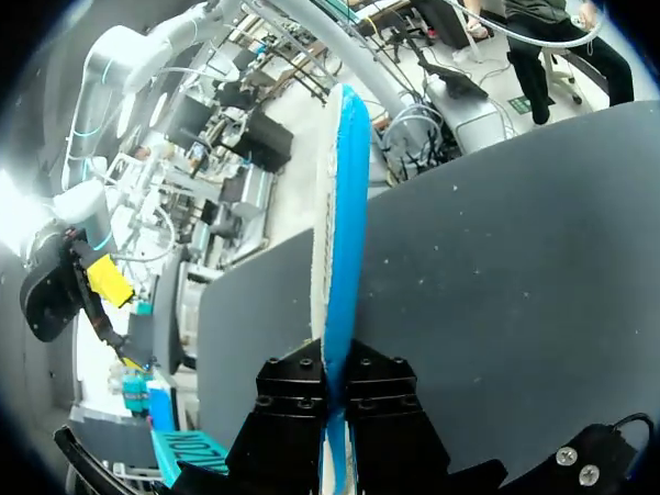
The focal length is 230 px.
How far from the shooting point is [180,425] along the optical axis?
0.779 metres

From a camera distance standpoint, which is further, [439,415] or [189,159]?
[189,159]

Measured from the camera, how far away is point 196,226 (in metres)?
2.867

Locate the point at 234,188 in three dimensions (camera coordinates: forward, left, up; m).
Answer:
(1.875, 0.837, 0.524)

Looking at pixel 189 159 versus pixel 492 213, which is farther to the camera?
pixel 189 159

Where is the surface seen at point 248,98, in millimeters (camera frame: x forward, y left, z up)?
(3109, 1352, 2488)

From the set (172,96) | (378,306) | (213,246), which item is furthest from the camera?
(172,96)

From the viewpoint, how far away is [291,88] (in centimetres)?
308.5

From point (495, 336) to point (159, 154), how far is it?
211.5 cm

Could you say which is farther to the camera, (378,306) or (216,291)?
(216,291)

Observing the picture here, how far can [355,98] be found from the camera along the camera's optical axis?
0.065 metres

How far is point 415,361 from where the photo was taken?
6.95 inches

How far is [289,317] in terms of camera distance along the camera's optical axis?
0.304m

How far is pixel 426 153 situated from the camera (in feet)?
2.956

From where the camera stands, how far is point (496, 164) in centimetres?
17.4

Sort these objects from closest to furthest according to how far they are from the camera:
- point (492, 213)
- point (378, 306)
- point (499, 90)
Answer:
point (492, 213), point (378, 306), point (499, 90)

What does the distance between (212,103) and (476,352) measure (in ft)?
16.788

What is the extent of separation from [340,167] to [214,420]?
0.590m

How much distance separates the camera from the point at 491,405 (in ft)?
0.383

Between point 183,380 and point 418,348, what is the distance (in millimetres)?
1329

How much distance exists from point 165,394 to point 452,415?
1428 millimetres

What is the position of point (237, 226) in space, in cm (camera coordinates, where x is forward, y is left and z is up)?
(222.0, 93.2, 21.6)

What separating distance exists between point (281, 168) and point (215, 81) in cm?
309.5
